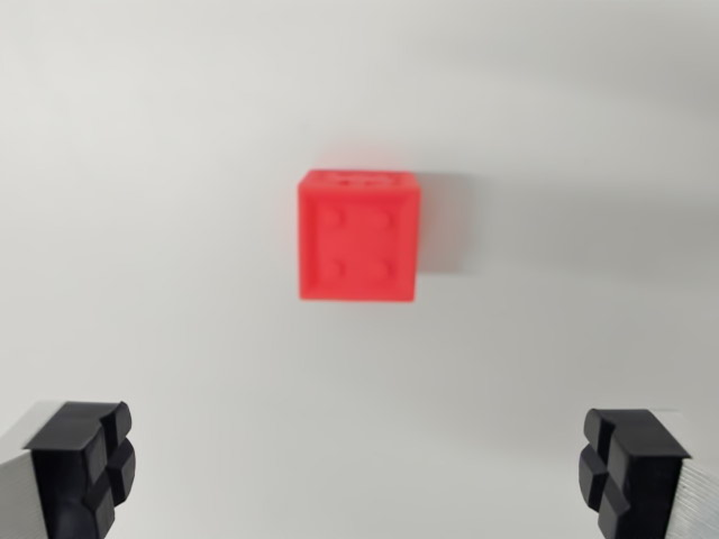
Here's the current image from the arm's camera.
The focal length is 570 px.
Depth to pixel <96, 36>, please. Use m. 0.275 m
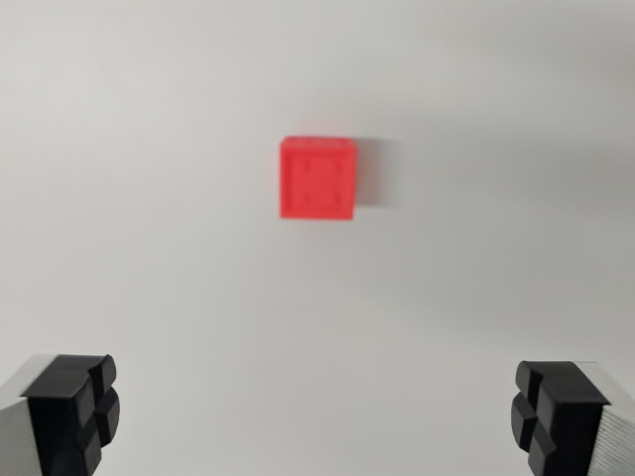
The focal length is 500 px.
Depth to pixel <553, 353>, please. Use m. 0.449 m
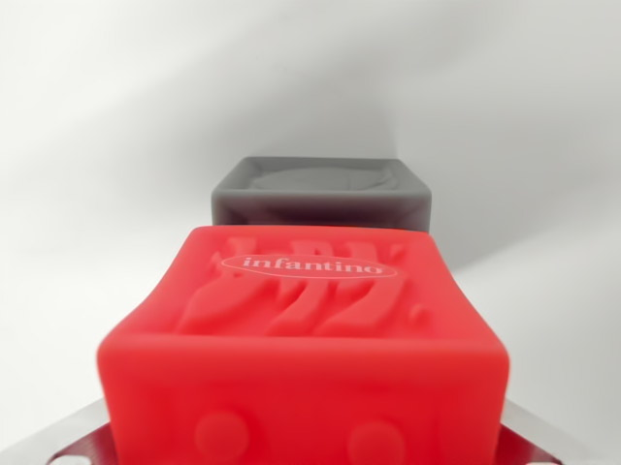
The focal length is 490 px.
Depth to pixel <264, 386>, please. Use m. 0.070 m
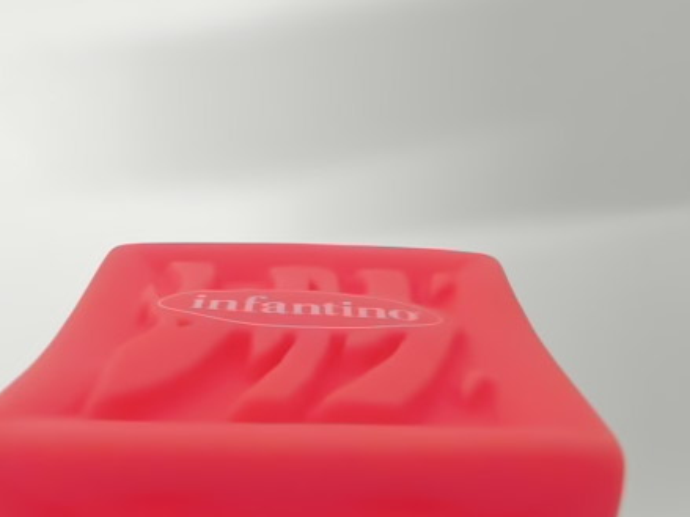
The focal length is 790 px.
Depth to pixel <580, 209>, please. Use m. 0.256 m
